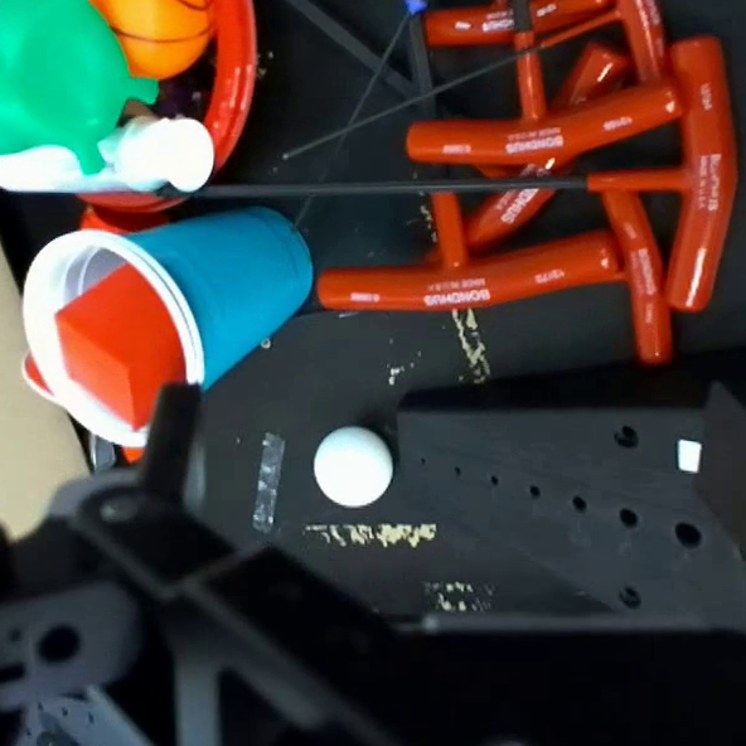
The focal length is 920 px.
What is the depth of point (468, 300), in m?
0.388
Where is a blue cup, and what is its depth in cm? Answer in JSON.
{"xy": [237, 262], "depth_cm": 41.8}
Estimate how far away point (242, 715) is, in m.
0.101
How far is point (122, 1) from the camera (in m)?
0.373
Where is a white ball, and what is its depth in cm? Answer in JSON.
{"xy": [354, 455], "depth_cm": 46.2}
